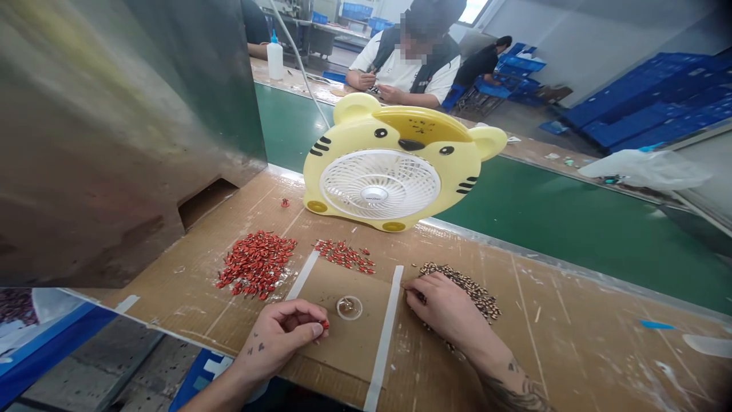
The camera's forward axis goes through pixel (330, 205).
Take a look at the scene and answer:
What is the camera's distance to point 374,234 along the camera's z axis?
0.40m

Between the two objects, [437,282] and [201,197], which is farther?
[201,197]

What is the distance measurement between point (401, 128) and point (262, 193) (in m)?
0.33

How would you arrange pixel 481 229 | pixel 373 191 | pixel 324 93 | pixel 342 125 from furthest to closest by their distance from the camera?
1. pixel 481 229
2. pixel 324 93
3. pixel 373 191
4. pixel 342 125

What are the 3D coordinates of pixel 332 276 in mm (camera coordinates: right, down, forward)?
(3, 170, 321)

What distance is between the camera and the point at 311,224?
38.6cm

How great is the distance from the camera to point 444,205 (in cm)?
29.1

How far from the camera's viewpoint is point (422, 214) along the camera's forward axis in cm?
31.9

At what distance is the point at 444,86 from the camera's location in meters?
0.93

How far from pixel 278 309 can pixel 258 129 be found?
0.40m

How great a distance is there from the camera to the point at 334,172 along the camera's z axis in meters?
0.27

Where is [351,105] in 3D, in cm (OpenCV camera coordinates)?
(2.2, -14.7, 20.1)

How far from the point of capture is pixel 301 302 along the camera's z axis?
235mm

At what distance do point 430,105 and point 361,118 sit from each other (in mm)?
1112

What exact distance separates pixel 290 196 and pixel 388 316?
1.170 feet

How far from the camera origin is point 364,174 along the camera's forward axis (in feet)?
0.86

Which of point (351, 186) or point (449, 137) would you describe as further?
point (351, 186)

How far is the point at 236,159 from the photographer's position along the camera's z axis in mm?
343

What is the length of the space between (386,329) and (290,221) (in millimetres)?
295

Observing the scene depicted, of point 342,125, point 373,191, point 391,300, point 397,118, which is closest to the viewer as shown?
point 397,118

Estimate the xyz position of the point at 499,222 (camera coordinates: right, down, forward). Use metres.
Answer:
(0.935, 0.127, 0.993)

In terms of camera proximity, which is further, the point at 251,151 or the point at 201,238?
the point at 251,151

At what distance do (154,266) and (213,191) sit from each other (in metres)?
0.20
